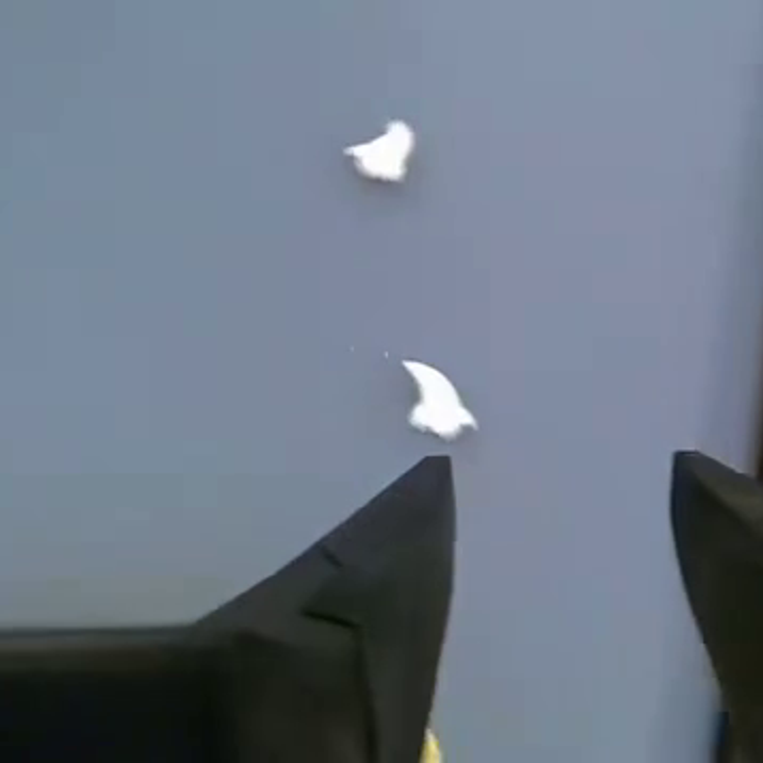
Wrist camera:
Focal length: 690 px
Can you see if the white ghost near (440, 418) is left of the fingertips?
Yes.
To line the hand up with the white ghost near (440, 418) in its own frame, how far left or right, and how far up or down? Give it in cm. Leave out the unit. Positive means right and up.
-3.1, -6.0
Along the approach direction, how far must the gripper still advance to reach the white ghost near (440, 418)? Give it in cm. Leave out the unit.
16.5
